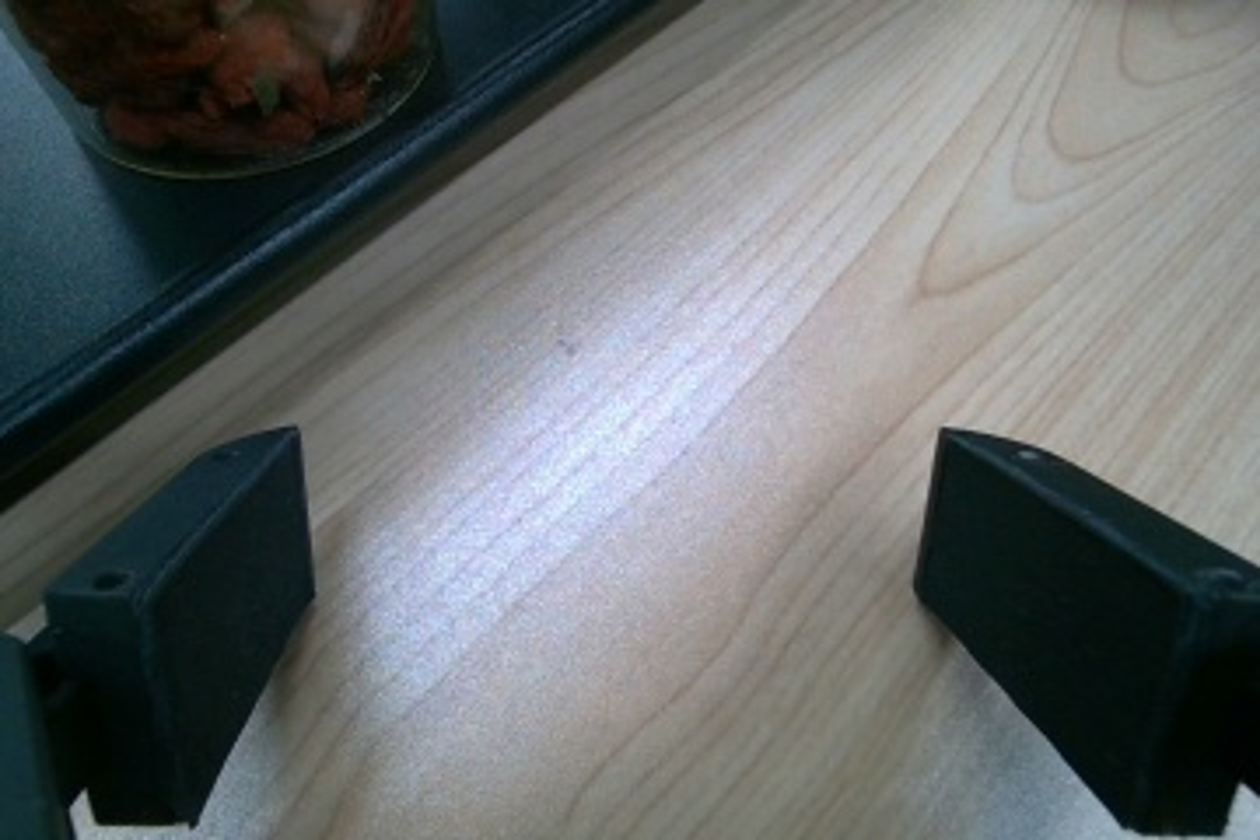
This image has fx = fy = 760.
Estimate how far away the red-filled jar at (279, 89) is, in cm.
11.2
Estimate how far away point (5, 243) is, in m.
0.118
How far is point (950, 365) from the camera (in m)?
0.117
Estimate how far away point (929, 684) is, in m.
0.094
